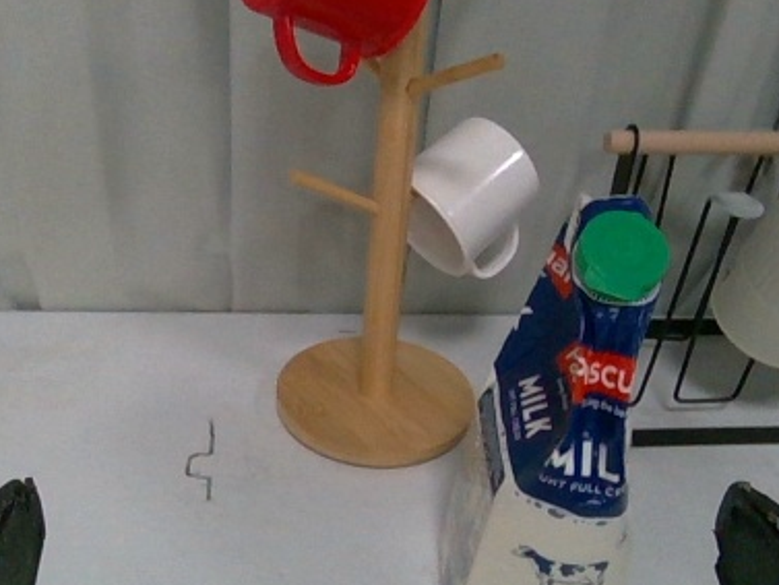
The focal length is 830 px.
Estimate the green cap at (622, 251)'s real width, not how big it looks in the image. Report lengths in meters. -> Around 0.030 m, I'd say.
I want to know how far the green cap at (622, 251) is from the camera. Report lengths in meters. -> It's roughly 0.278 m from the lens.
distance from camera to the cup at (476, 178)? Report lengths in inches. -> 18.0 in from the camera.
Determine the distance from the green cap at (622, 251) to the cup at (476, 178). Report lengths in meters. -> They're about 0.187 m apart.
